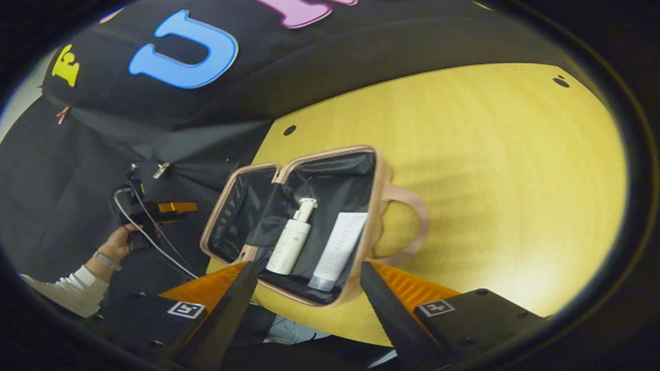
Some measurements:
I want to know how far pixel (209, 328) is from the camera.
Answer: 0.050 m
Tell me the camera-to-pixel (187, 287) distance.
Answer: 0.080 m
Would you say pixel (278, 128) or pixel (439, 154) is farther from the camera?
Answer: pixel (278, 128)
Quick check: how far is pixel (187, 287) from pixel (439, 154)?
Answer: 0.387 m
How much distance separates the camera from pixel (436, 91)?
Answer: 0.381 m
